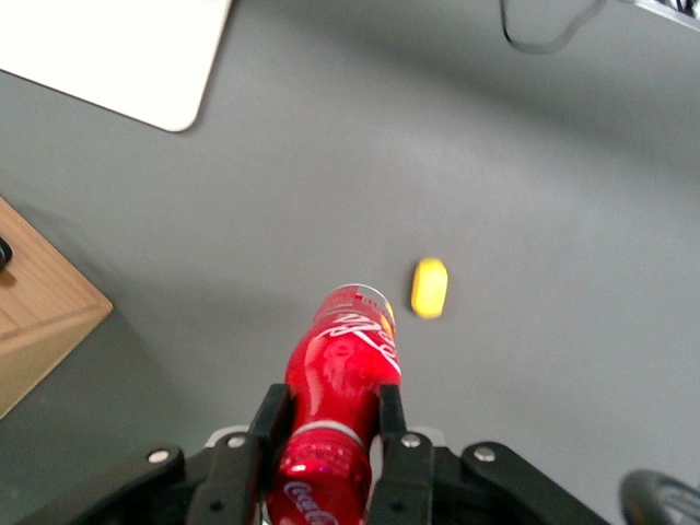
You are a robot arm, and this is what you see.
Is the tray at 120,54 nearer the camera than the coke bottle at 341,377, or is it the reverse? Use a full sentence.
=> Between the tray at 120,54 and the coke bottle at 341,377, the one closer to the camera is the coke bottle.
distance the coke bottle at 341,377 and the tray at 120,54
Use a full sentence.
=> The segment joining the coke bottle at 341,377 and the tray at 120,54 has a length of 642 millimeters.
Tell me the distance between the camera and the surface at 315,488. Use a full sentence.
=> By my estimate, the surface at 315,488 is 109 millimeters from the camera.
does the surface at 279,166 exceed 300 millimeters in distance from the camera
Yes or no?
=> yes
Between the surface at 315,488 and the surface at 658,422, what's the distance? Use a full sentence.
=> The distance separating the surface at 315,488 and the surface at 658,422 is roughly 783 millimeters.
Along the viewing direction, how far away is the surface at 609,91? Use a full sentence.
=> By my estimate, the surface at 609,91 is 607 millimeters from the camera.
